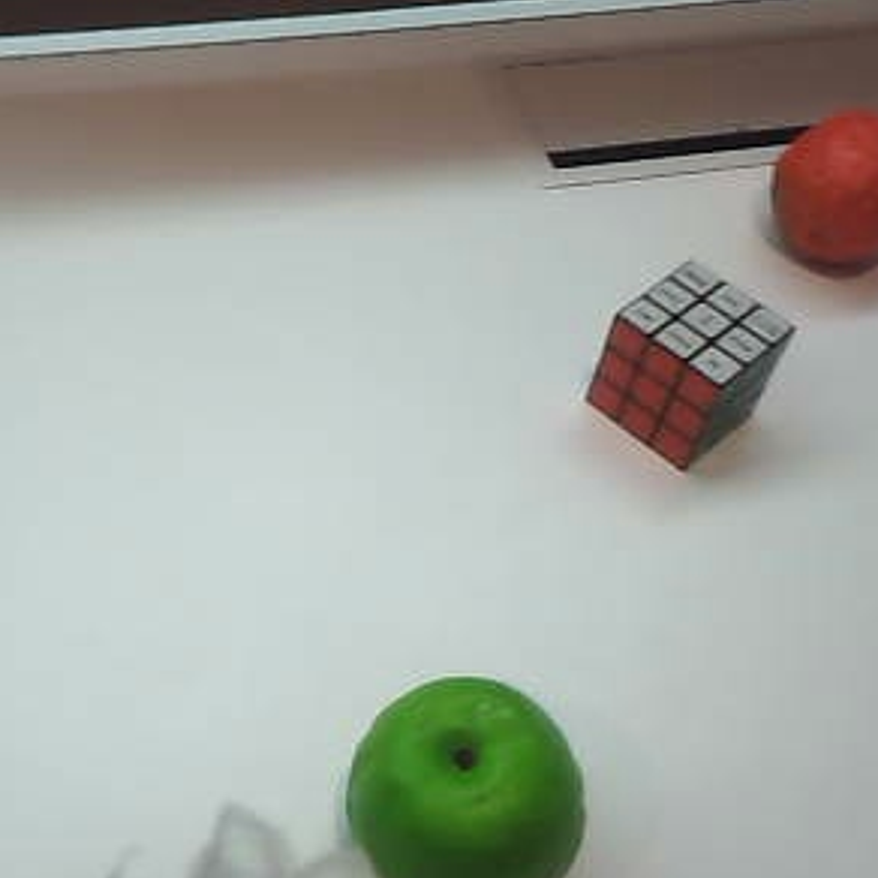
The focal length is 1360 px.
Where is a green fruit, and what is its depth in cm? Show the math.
Location: (461, 807)
Edge pixels: (363, 852), (574, 758)
Size in pixels = √((574 − 363)² + (852 − 758)²) = 231 px
True size ≈ 7.6 cm
Depth = focal length × true size / size in pixels = 1360 × 7.6 / 231 = 44.7 cm
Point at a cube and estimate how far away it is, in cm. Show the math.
Location: (693, 359)
Edge pixels: (638, 438), (729, 286)
Size in pixels = √((729 − 638)² + (438 − 286)²) = 177 px
True size ≈ 7.8 cm
Depth = focal length × true size / size in pixels = 1360 × 7.8 / 177 = 59.9 cm
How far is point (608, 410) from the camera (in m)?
0.63
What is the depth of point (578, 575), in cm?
57.4
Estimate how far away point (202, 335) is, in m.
0.65
